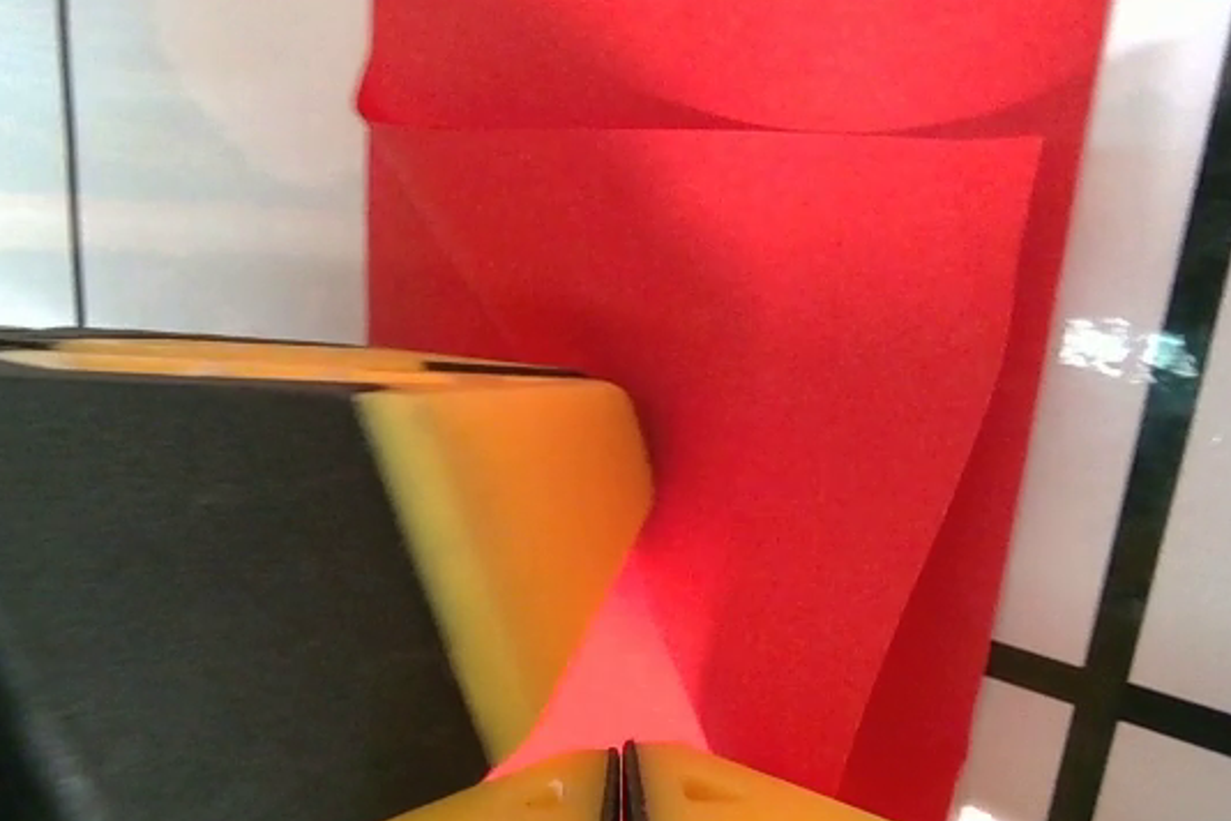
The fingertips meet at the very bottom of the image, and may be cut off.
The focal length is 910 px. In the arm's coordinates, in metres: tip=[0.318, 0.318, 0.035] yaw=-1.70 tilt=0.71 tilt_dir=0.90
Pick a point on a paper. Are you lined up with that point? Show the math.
Paper: at (791, 307)
Spot straight below the gripper: (730, 718)
Error right in the image: about 0.009 m
Error up in the image: about 0.049 m
Image right, in the arm's axes = (cos(yaw), sin(yaw)) = (cos(-1.70), sin(-1.70)) = (-0.129, -0.992)
Image up, in the arm's axes = (-sin(yaw), cos(yaw)) = (0.992, -0.129)
Move = error right * image right + error up * image up = 0.009 * (-0.129, -0.992) + 0.049 * (0.992, -0.129) = (0.047, -0.015) m
New position = tip + move = (0.318, 0.318) + (0.047, -0.015) = (0.365, 0.303) m
Length of the move = sqrt(0.047^2 + (-0.015)^2) = 0.049 m
Lined up (within 0.02 m)? 0.049 >= 0.02, so no
